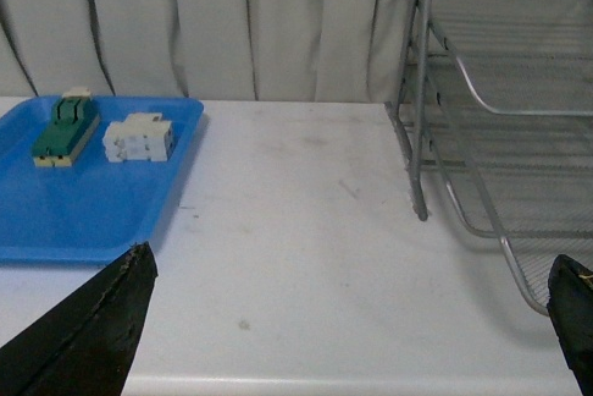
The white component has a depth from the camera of 57.8 centimetres.
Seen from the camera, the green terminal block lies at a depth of 60.4 centimetres.
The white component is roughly 8.0 centimetres across.
